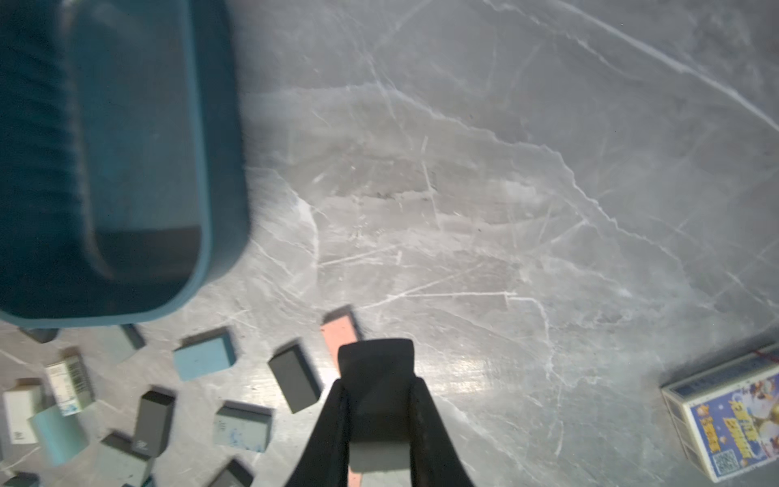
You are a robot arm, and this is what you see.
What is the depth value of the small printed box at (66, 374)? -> 23cm.
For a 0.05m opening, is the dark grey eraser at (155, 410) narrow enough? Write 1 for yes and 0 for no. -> 1
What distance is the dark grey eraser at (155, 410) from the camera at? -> 23cm.
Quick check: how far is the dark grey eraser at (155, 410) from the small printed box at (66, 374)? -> 8cm.
